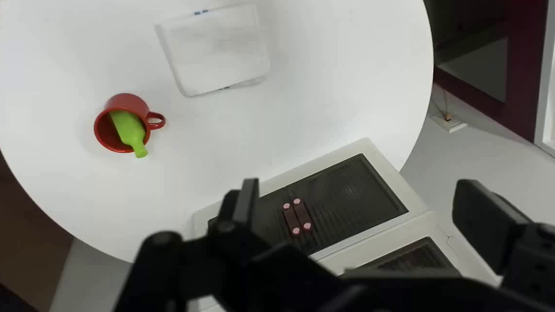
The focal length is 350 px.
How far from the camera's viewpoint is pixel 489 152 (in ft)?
3.490

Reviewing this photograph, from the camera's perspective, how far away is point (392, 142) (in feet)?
2.829

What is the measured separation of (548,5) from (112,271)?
149.8 centimetres

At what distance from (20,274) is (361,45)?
49.47 inches

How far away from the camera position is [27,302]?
1154mm

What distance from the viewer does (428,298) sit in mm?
88

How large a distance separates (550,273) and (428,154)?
1133mm

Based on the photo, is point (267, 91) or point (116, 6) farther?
point (267, 91)

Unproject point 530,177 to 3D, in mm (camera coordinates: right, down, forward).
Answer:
(695, 60, 952)

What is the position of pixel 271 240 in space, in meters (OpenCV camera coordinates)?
(-0.011, 0.171, 0.719)

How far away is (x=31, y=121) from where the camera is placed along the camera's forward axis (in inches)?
25.89

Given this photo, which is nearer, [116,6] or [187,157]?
[116,6]

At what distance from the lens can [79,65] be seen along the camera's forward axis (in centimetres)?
62.3

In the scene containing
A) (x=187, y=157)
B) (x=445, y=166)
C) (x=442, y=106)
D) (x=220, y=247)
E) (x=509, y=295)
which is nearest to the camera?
(x=509, y=295)

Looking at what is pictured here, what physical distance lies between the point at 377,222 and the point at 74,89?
599mm

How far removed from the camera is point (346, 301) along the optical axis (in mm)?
77

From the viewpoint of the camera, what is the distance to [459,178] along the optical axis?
103.1 centimetres

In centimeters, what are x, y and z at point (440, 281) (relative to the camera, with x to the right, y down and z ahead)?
(4.4, 3.4, 9.4)

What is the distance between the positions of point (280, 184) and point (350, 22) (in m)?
0.376

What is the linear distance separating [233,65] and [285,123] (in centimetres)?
17.4

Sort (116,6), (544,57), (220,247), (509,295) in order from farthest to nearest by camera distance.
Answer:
1. (544,57)
2. (116,6)
3. (220,247)
4. (509,295)

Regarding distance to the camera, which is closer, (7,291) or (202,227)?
(202,227)

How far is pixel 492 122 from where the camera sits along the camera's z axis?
1.143 m
